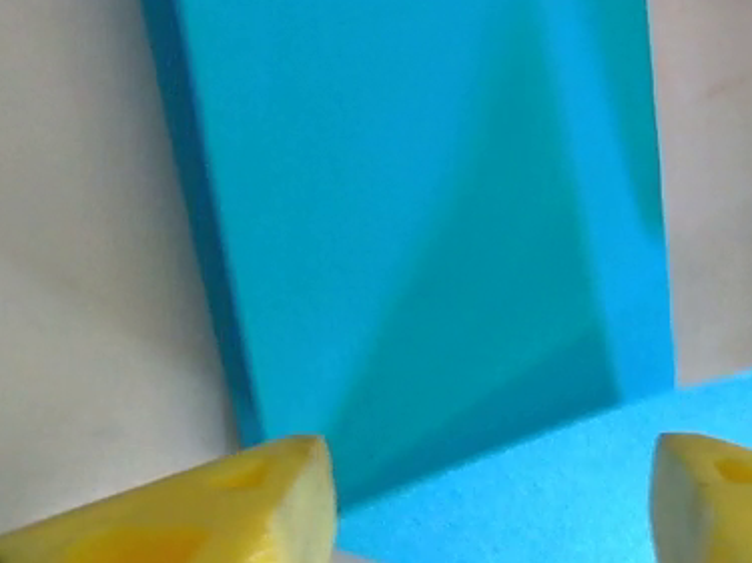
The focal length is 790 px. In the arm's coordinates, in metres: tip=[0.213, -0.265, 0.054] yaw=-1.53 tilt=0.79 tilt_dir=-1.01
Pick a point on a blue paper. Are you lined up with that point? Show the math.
Blue paper: pixel (404, 63)
Where the gripper would land if lowered straight down: (334, 394)
Gap right in the picture ≈ 0.014 m
Gap up in the picture ≈ 0.050 m
Picture right, in the arm's axes = (cos(yaw), sin(yaw)) = (cos(-1.53), sin(-1.53)) = (0.041, -0.999)
Picture up, in the arm's axes = (-sin(yaw), cos(yaw)) = (0.999, 0.041)
Move = gap right · picture right + gap up · picture up = 0.014 · (0.041, -0.999) + 0.050 · (0.999, 0.041) = (0.051, -0.012) m
Goal = tip + move = (0.213, -0.265) + (0.051, -0.012) = (0.264, -0.277) m
Distance to move = √(0.051² + (-0.012)²) = 0.052 m
Lined up (within 0.02 m)? 0.052 ≥ 0.02, so no
